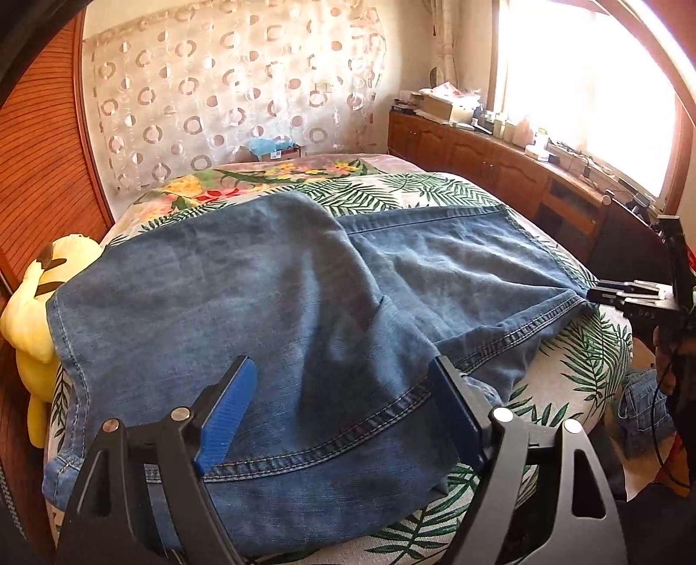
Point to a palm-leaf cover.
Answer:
[578,370]

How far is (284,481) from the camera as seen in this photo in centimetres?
10.7

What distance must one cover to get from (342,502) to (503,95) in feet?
7.29

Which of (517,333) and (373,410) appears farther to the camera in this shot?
(517,333)

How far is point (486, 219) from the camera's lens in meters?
0.33

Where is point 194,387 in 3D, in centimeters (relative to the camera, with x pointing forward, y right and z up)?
(13.1, -8.4, -5.5)

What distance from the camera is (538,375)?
168mm

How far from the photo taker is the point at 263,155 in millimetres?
1644

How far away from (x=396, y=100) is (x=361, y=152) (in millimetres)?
571

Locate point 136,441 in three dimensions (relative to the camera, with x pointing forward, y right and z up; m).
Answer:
(0.053, -0.061, -0.045)

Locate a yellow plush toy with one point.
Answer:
[34,313]

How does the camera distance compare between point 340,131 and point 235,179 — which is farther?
point 340,131

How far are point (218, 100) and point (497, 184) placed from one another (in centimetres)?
187.1

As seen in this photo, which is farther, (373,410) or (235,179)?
(235,179)

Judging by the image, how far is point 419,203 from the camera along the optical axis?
36.8cm

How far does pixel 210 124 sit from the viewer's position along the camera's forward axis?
1.47 meters

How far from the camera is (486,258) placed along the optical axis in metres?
0.26

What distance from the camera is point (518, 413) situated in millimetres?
148

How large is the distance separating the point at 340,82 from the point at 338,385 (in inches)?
84.35
